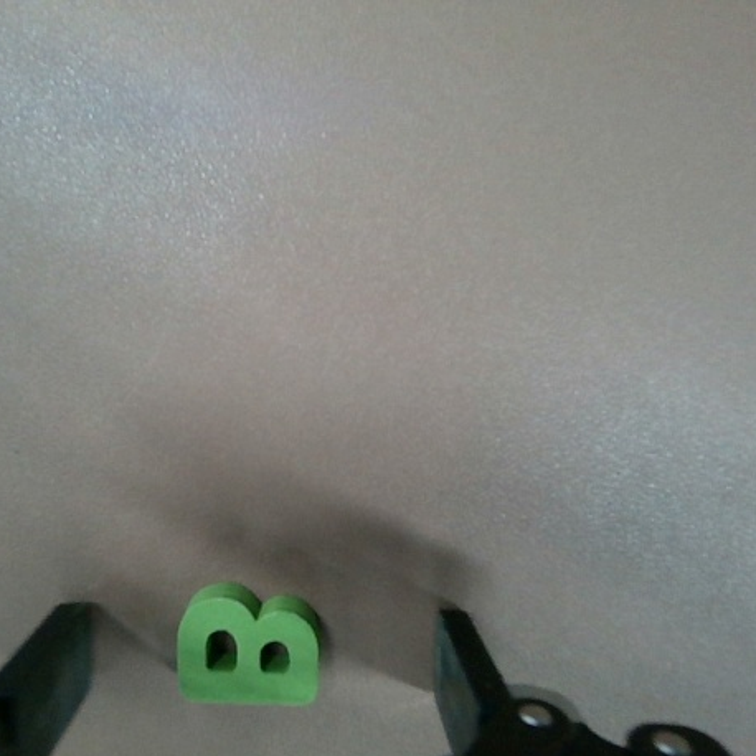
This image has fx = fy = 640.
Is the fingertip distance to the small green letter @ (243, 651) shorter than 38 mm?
Yes
